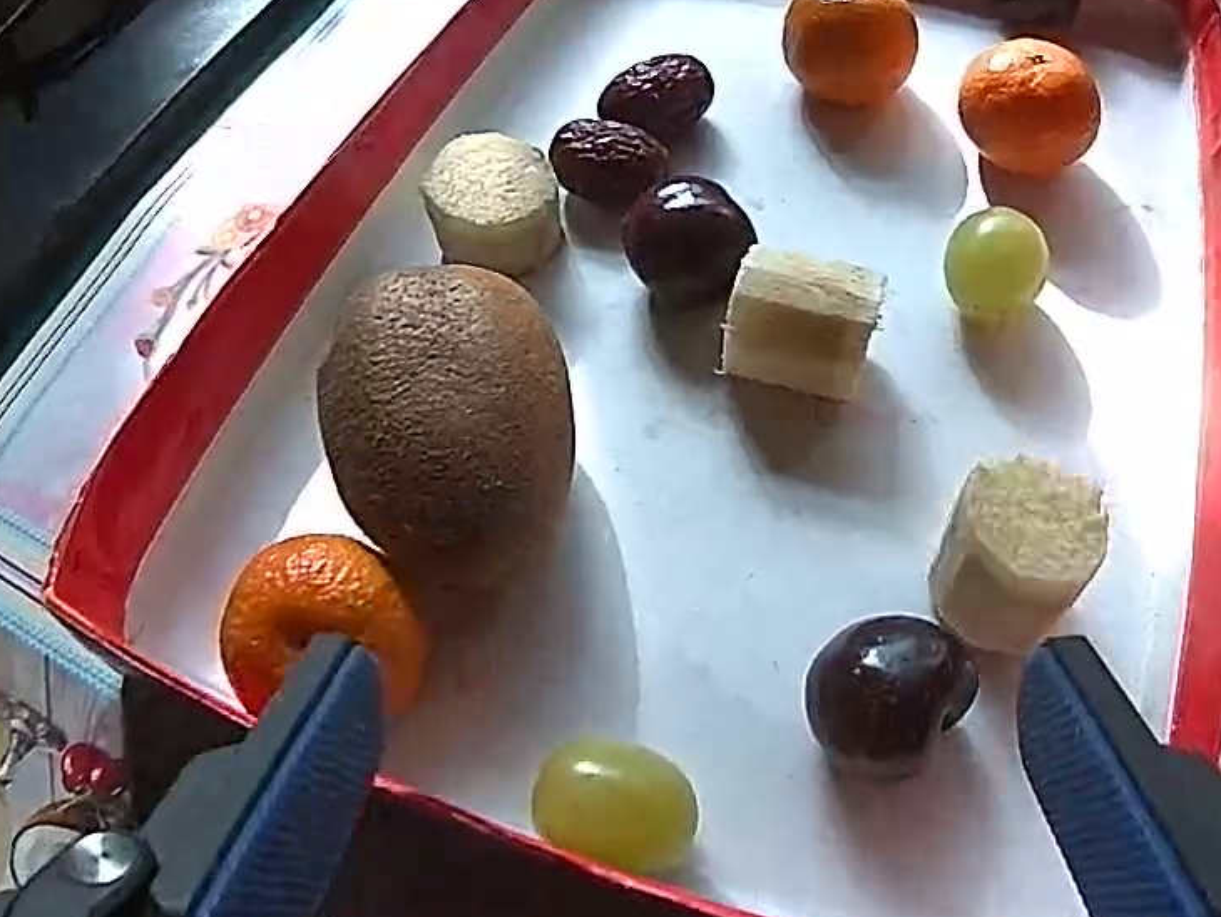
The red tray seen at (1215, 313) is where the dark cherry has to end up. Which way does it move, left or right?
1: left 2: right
2: right
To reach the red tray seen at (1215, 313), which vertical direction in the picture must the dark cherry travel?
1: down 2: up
2: up
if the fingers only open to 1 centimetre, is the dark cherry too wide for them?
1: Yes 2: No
1: Yes
